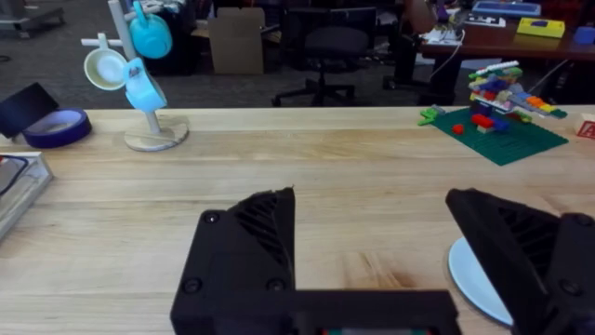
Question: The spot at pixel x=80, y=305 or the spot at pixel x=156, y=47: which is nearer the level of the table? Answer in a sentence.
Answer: It's the spot at pixel x=80, y=305.

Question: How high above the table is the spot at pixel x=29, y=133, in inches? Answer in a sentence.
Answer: Its height is 1.0 in.

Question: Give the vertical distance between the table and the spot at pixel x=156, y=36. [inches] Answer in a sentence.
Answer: It's 6.6 in up.

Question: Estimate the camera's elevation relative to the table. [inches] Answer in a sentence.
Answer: The camera is at 11.6 in.

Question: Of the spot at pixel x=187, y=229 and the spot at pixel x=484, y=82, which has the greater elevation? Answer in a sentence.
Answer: It's the spot at pixel x=484, y=82.

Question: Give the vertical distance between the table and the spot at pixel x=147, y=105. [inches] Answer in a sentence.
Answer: Its height is 3.2 in.

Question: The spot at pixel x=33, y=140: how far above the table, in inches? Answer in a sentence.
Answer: Its height is 0.6 in.

